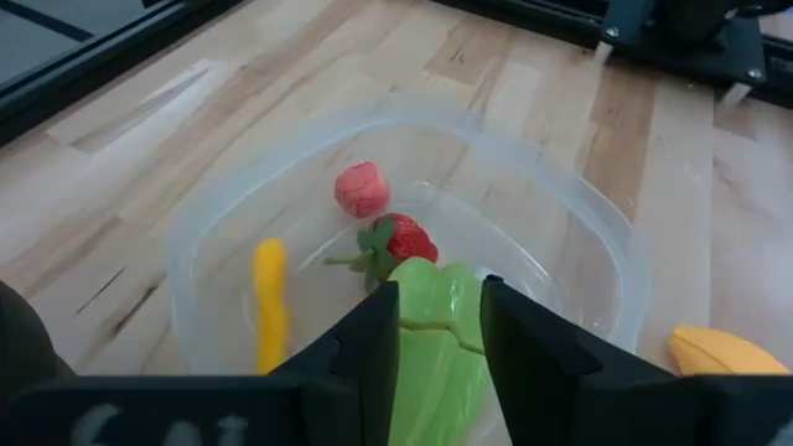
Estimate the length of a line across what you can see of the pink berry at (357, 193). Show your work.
Physical size ≈ 2.7 cm
Endpoints: (340, 204), (384, 177)
Size in pixels = √((384 − 340)² + (204 − 177)²) = 52 px
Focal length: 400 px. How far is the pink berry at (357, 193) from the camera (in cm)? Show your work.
Depth = focal length × physical size ÷ size in pixels = 400 × 2.7 ÷ 52 = 20.8 cm
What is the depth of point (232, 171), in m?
0.243
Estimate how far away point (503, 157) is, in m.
0.267
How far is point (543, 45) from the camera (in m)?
0.357
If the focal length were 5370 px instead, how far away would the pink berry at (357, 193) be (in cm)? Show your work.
Depth = focal length × physical size ÷ size in pixels = 5370 × 2.7 ÷ 52 = 278.8 cm
